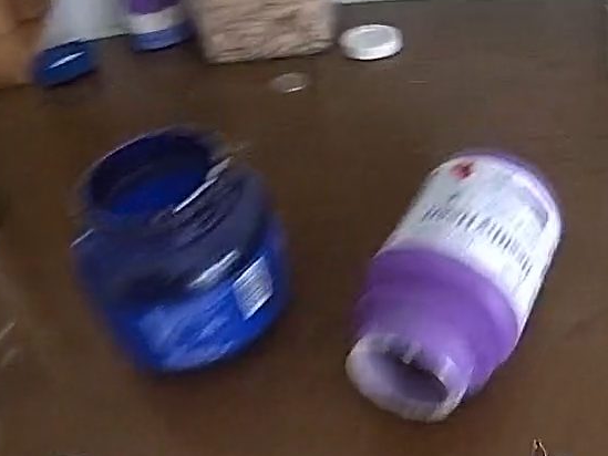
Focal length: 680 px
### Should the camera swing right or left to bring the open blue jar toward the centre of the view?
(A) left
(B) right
A

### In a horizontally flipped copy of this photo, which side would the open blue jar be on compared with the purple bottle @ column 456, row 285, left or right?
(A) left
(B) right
B

